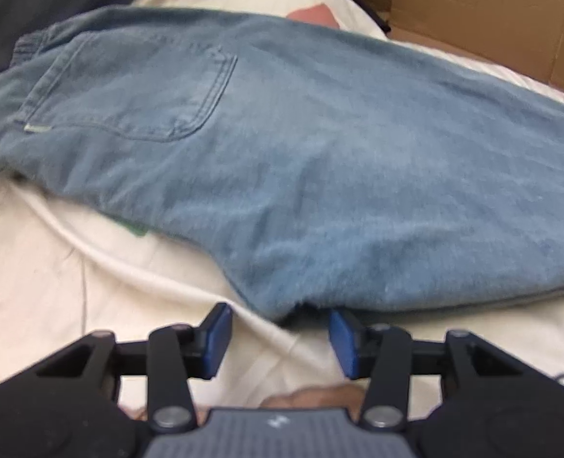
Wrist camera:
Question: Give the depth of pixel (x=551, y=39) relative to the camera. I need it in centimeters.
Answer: Estimated at 34.7 cm.

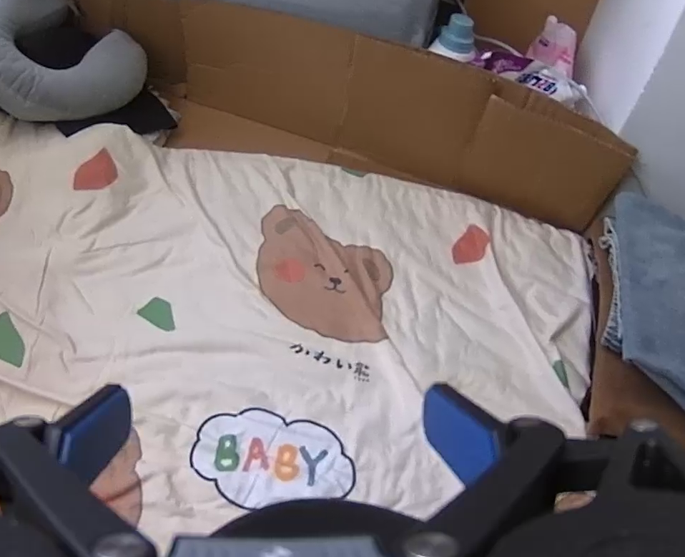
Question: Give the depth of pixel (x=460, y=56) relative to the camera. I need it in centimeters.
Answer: Estimated at 77.2 cm.

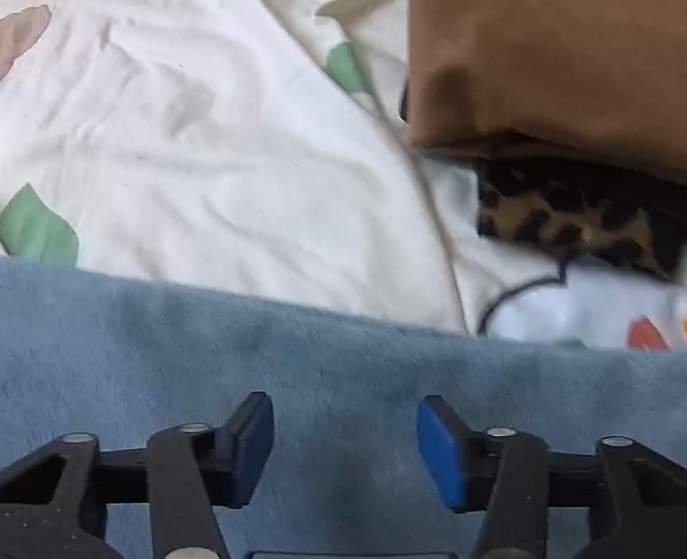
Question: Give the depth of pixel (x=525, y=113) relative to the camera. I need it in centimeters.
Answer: Estimated at 17.5 cm.

